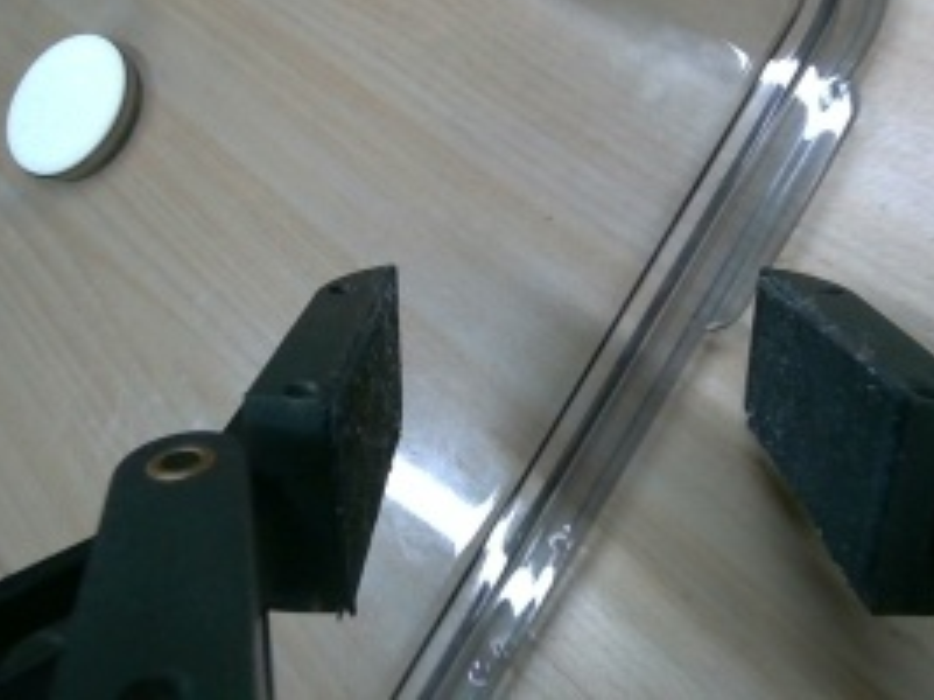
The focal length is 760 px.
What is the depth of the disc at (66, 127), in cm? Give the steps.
Physical size: about 3.4 cm
Opposite edges: (50, 177), (96, 38)
Apparent size = sqrt((96 - 50)^2 + (177 - 38)^2) = 146 px
Distance from the camera = focal length * physical size / apparent size = 760 * 3.4 / 146 = 17.7 cm
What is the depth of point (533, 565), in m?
0.117
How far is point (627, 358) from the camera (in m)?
0.120
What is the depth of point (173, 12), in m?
0.178
